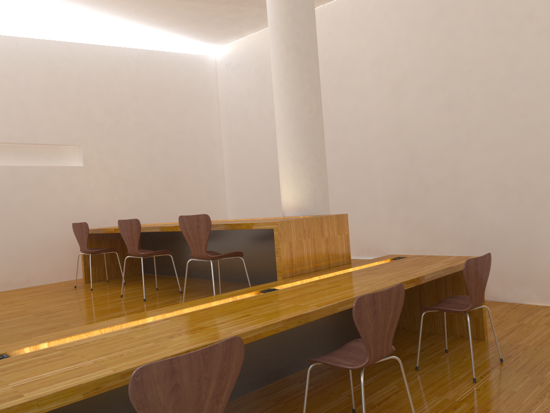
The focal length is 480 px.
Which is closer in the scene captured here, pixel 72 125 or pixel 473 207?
pixel 473 207

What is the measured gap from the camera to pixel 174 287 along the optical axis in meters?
4.56

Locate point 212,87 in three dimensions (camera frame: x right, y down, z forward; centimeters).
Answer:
(-97, -185, 742)

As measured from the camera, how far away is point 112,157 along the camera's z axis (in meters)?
6.20

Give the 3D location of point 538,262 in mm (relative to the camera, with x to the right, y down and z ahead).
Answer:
(2407, 507, 4344)

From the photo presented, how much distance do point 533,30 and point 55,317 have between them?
469cm

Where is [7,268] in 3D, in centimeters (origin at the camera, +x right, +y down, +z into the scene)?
(-296, 68, 527)

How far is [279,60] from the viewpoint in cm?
412

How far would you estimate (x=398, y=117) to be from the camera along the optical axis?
5.28 metres

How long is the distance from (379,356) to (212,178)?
557 centimetres

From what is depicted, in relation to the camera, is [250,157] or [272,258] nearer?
[272,258]

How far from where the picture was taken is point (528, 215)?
173 inches

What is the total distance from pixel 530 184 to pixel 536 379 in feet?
7.31

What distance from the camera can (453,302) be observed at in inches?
121

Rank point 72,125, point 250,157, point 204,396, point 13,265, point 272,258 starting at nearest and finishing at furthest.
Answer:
point 204,396 → point 272,258 → point 13,265 → point 72,125 → point 250,157

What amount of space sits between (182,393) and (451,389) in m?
1.87

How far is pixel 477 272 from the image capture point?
9.19 feet

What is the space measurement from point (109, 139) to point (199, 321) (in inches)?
185

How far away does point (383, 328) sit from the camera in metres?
2.04

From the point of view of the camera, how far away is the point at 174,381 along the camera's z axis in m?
1.30

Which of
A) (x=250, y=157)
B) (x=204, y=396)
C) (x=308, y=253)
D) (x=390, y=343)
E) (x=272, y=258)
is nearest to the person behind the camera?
(x=204, y=396)

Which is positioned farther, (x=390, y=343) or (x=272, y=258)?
(x=272, y=258)

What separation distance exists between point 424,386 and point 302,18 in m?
3.03
